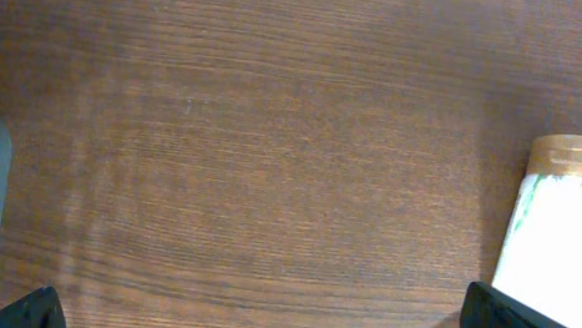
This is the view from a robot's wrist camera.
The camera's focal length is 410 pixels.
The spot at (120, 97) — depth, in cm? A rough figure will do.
29
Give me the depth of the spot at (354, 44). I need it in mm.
316
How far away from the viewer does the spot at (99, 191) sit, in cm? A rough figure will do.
27
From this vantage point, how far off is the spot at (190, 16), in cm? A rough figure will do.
31
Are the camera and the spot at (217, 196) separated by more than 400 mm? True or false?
false
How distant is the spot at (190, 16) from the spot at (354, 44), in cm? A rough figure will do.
13
